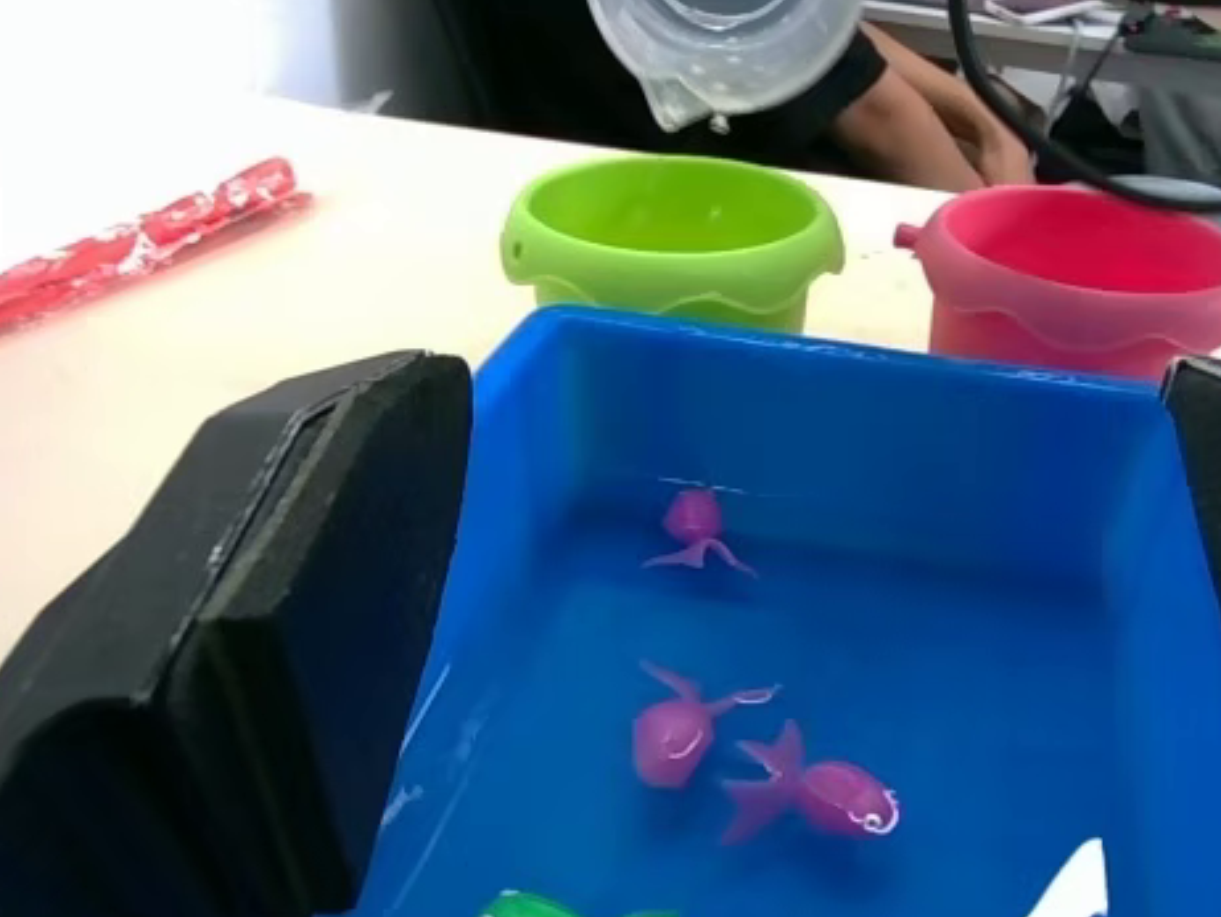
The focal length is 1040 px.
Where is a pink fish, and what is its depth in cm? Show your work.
Position in the image: (844, 799)
Edge pixels: (725, 783), (873, 778)
Apparent size = √((873 − 725)² + (783 − 778)²) = 148 px
True size ≈ 3.5 cm
Distance = focal length × true size / apparent size = 1040 × 3.5 / 148 = 24.6 cm
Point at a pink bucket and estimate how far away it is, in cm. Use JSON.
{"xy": [1037, 247], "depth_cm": 36.5}
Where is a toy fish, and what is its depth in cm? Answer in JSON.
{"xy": [672, 733], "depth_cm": 25.2}
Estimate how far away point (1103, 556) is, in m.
0.305
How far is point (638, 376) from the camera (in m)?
0.317
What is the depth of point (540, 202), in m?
0.370
